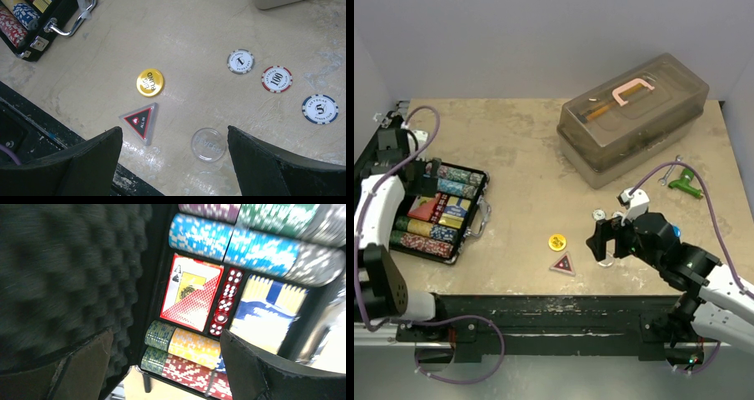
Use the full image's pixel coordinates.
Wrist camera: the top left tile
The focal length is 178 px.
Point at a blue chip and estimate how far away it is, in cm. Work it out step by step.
Location: (320, 109)
Opposite edges: (320, 94), (320, 124)
Apparent span = 124 − 94 = 30 px
True span ≈ 4.0 cm
Depth = focal length × true span / apparent span = 178 × 4.0 / 30 = 23.7 cm
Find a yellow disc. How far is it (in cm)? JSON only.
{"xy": [150, 83], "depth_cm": 30.3}
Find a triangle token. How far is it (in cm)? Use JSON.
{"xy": [140, 121], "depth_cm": 29.2}
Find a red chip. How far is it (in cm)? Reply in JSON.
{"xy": [277, 79], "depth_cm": 25.1}
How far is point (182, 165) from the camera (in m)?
0.271
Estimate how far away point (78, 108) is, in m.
0.342
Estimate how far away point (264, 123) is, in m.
0.249
